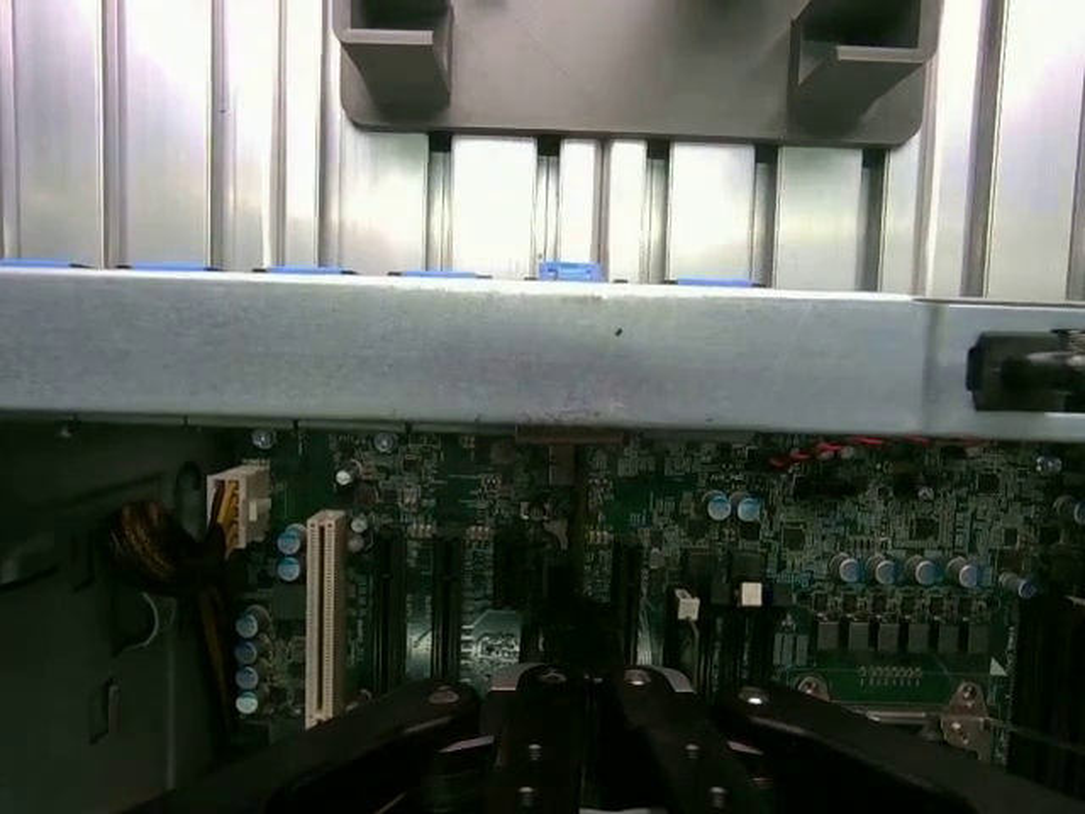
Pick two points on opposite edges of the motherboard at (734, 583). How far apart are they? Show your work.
Physical size ≈ 28.3 cm
Endpoints: (236, 583), (1043, 583)
Apparent size = 1043 − 236 = 807 px
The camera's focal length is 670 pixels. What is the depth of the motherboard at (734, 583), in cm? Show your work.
Depth = focal length × physical size / apparent size = 670 × 28.3 / 807 = 23.5 cm
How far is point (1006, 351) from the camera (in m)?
0.079
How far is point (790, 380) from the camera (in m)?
0.079
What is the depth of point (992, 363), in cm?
7.9
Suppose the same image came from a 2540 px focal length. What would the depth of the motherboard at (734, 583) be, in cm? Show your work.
Depth = focal length × physical size / apparent size = 2540 × 28.3 / 807 = 89.1 cm
